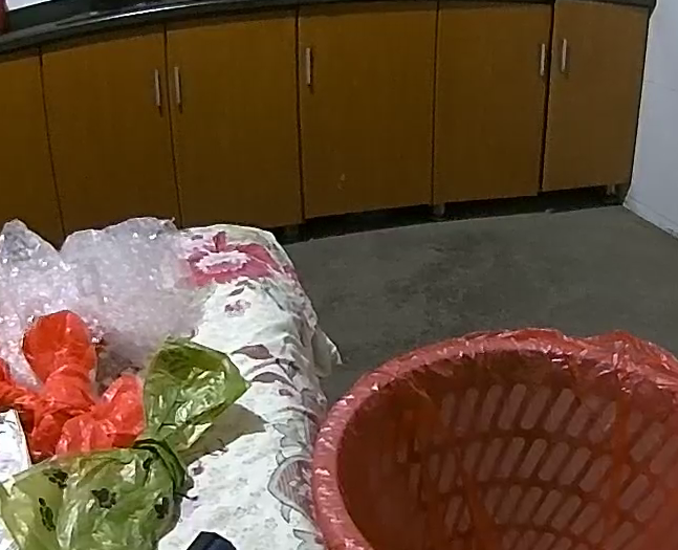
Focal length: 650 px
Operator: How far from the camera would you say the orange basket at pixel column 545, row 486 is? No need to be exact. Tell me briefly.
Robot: Roughly 0.5 meters.
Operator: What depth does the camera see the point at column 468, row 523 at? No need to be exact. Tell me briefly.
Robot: 0.5 meters, roughly.
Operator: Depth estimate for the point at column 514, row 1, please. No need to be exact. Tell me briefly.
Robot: Approximately 1.8 meters.
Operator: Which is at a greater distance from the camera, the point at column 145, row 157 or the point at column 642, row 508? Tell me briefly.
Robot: The point at column 145, row 157.
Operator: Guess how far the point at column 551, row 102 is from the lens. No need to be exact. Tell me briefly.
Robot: Approximately 1.9 meters.
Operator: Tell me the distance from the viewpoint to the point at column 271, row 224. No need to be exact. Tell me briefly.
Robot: I'd say 2.0 meters.
